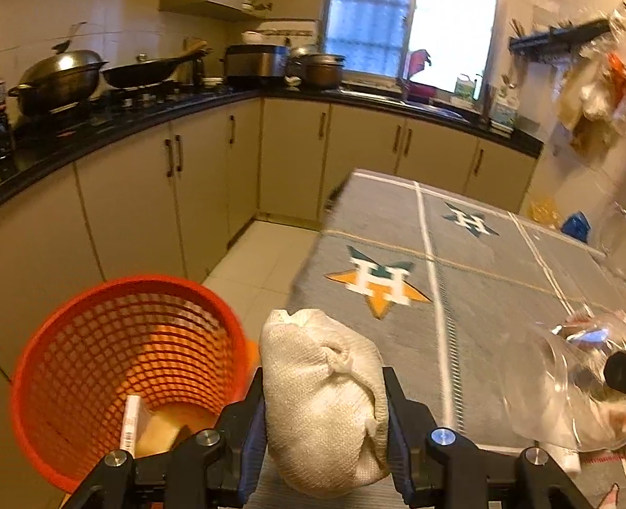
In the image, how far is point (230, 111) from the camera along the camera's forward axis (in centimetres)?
123.9

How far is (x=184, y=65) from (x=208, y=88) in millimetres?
300

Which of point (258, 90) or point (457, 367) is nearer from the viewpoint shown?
point (457, 367)

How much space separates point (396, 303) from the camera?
0.956ft

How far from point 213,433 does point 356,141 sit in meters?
1.589

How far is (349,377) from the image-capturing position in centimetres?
9.3

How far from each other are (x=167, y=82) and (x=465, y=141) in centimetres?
136.5

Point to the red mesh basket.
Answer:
(120, 369)

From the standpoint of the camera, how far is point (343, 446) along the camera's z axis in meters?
0.080

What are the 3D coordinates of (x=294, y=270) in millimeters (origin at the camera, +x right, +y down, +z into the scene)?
(-91, 77, 1531)

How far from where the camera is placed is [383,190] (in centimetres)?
53.6

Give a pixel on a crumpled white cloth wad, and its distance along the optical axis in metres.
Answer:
[322, 405], 0.087 metres

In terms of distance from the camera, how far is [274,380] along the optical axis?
0.305 ft

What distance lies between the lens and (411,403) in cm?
8.7

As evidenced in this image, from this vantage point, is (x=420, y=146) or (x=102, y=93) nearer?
(x=102, y=93)

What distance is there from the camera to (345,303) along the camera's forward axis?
28.0cm

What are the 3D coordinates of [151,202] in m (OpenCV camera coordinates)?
(-0.502, -0.173, 0.895)

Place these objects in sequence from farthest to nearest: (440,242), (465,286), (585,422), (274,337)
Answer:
1. (440,242)
2. (465,286)
3. (585,422)
4. (274,337)

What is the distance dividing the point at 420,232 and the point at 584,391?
29.4 centimetres
